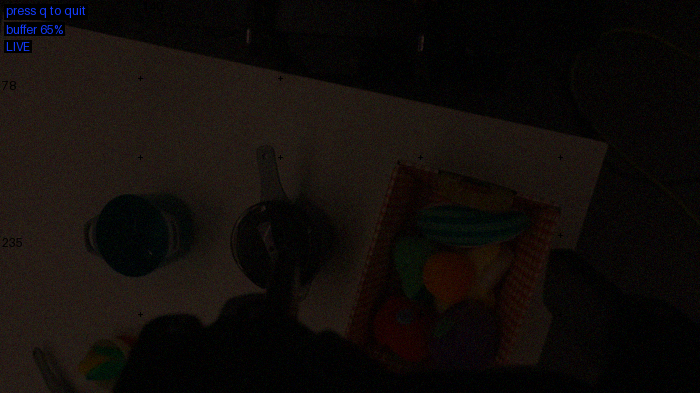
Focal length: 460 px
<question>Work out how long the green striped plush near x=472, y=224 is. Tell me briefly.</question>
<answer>Around 4.8in, longest side.</answer>
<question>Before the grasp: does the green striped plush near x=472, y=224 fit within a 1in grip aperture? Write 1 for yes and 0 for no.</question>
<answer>0</answer>
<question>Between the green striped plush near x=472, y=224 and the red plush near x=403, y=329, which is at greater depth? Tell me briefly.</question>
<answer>It would be the red plush.</answer>
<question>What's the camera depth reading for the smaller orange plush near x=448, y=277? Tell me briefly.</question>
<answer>It's roughly 20.0in from the lens.</answer>
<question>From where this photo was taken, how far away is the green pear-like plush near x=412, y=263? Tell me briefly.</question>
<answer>21.6in.</answer>
